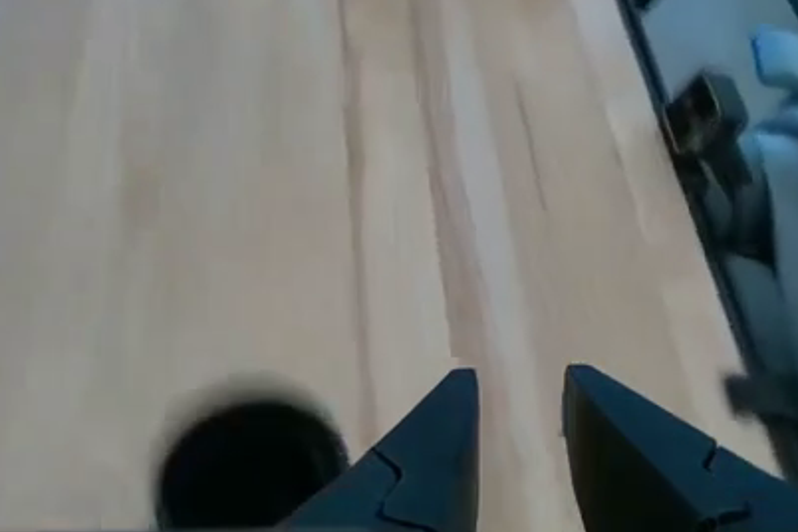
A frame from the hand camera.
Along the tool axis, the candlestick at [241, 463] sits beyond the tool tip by 12.9 cm.
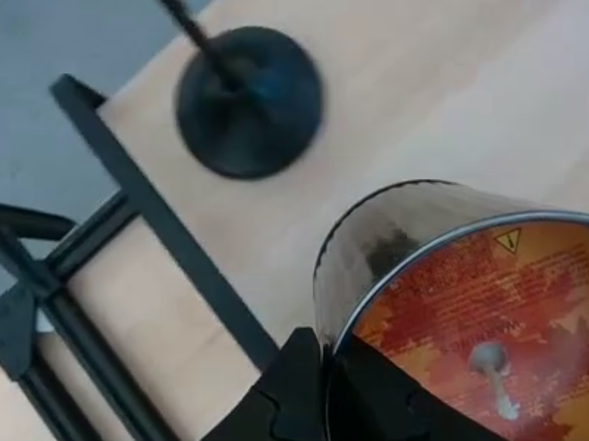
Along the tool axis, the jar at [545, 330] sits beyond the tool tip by 1.6 cm.
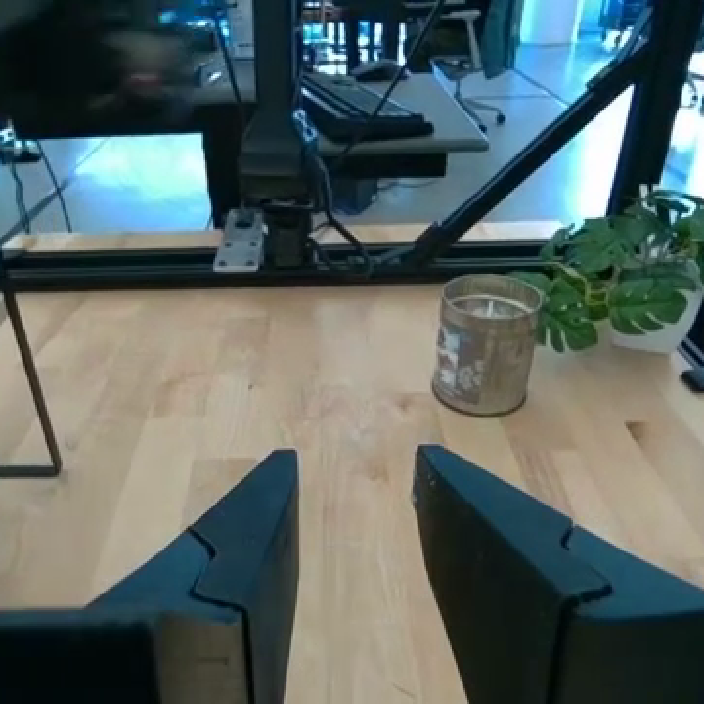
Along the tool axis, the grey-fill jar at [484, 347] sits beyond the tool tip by 35.0 cm.
